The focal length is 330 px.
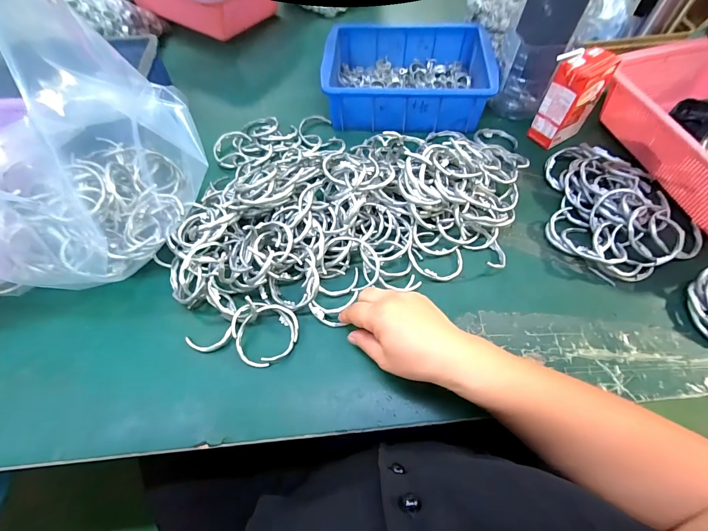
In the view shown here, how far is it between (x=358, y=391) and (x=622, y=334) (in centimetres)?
28.2

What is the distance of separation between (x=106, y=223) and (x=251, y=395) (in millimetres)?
261

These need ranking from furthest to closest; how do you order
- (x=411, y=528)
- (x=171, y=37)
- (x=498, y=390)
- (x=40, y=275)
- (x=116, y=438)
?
(x=171, y=37)
(x=40, y=275)
(x=116, y=438)
(x=498, y=390)
(x=411, y=528)

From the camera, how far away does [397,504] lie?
0.599ft

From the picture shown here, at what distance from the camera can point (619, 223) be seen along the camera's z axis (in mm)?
384

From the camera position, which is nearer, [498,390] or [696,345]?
[498,390]

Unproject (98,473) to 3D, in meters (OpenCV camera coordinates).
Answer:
(-0.659, 0.540, 0.855)

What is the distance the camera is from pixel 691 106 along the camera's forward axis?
446 mm

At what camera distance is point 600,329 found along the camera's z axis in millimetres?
348

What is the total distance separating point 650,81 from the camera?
0.48 m

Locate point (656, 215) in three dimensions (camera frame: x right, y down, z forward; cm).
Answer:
(34.8, -5.8, 37.8)

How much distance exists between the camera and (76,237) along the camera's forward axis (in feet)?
1.16

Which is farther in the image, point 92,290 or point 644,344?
point 92,290

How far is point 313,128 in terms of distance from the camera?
1.714 ft

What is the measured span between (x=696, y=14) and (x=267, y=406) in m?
2.31

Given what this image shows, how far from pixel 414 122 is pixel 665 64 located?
0.36 m

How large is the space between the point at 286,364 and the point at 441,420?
161 mm

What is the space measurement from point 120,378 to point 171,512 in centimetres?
23.3

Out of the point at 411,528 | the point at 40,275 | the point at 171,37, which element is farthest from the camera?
the point at 171,37

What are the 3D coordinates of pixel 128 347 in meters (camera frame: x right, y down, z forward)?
(-0.241, 0.088, 0.353)

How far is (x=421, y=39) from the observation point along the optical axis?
21.07 inches

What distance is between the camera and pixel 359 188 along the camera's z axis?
0.37 m

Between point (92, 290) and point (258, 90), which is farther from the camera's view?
point (258, 90)
